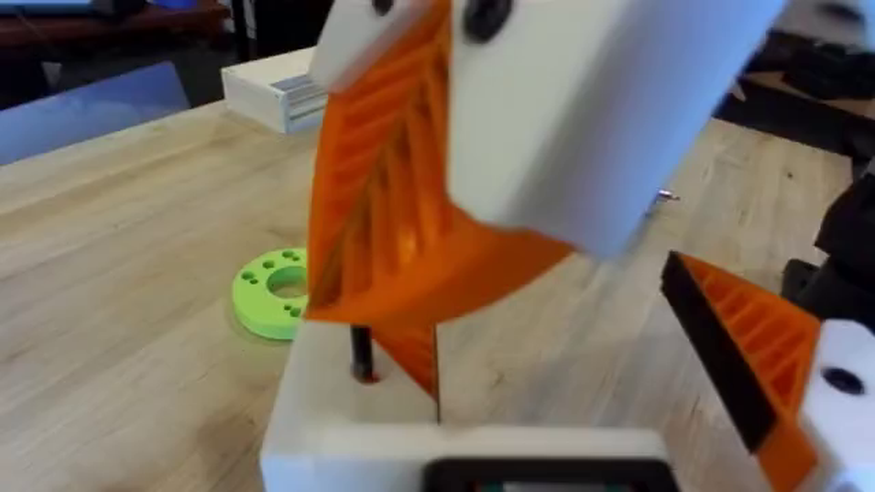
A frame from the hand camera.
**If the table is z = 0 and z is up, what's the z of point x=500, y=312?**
0.0 cm.

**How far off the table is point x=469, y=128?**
25.4 cm.

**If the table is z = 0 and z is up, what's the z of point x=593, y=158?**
25.5 cm.

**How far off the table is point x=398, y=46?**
25.3 cm.

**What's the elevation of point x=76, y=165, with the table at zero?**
0.0 cm.

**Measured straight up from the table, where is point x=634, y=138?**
25.8 cm.

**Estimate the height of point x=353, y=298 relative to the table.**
21.5 cm.

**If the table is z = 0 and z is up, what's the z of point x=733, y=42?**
26.9 cm.

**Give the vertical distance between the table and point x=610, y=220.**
24.6 cm.

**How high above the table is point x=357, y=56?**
24.9 cm.

